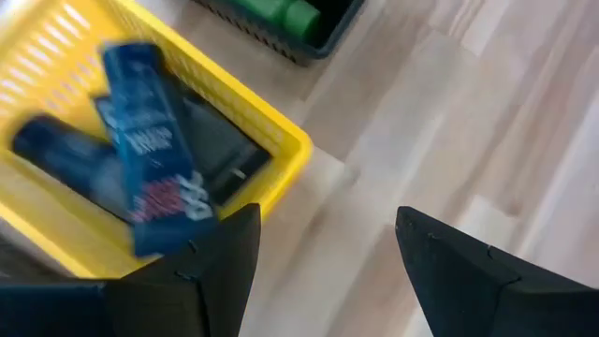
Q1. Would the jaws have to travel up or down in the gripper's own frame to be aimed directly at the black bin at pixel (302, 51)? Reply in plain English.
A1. In gripper coordinates, the vertical direction toward the black bin at pixel (302, 51) is up.

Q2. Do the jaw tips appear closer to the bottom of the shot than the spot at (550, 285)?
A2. No.

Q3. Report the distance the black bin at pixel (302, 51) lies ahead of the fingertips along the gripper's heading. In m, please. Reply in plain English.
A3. Along the tool axis, the black bin at pixel (302, 51) sits beyond the tool tip by 0.075 m.

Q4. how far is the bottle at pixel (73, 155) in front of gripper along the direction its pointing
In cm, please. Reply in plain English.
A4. The approach-axis offset between the TCP and the bottle at pixel (73, 155) is 6.7 cm.

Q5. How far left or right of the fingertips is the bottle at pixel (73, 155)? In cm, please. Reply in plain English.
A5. Laterally, the bottle at pixel (73, 155) lies away from the gripper tips by 14.1 cm left.

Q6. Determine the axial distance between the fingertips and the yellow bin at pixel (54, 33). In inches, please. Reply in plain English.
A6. Looking down the gripper's axis, the fingertips are behind the yellow bin at pixel (54, 33) by 3.7 in.

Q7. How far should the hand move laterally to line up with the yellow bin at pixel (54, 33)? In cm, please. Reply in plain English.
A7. I need to move sideways to line up with the yellow bin at pixel (54, 33), and the move is 15.3 cm left.

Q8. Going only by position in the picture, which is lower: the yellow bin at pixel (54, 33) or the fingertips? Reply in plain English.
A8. The fingertips are lower in the picture.

